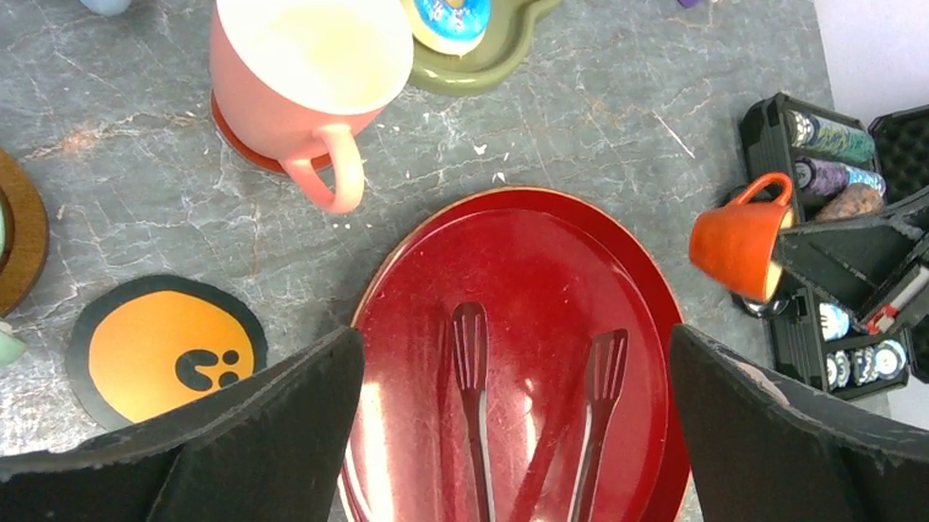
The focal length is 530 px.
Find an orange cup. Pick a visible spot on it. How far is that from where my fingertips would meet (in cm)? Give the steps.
Where the fingertips would meet: at (513, 338), depth: about 14.9 cm
Orange cup: at (734, 235), depth: about 34.3 cm
Forward = object depth - fingertip depth = 34.3 - 14.9 = 19.4 cm
Right of the fingertips: about 14.1 cm
Down from the fingertips: about -4.2 cm
Straight-line distance = sqrt(forward^2 + right^2 + down^2) = sqrt(19.4^2 + 14.1^2 + (-4.2)^2) = 24.3 cm
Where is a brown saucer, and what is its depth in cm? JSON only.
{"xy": [26, 245], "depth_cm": 23.3}
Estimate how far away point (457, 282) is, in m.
0.36
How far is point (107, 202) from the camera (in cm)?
26.1
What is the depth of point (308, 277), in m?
0.31
